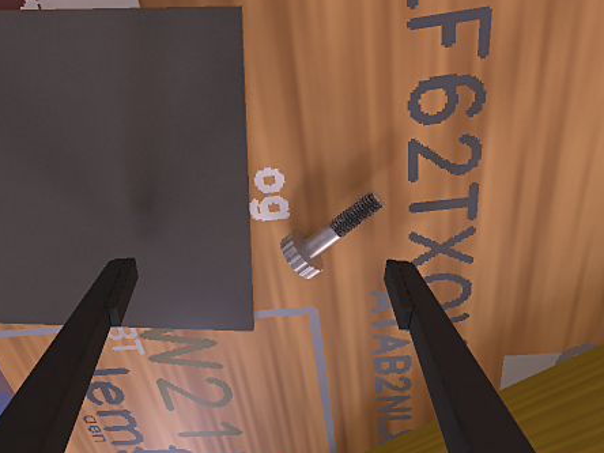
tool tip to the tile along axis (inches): 0.3
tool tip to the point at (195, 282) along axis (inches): 0.3
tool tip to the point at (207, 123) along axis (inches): 0.3
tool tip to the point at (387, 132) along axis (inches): 0.3
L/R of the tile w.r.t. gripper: left
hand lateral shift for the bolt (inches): right by 0.5
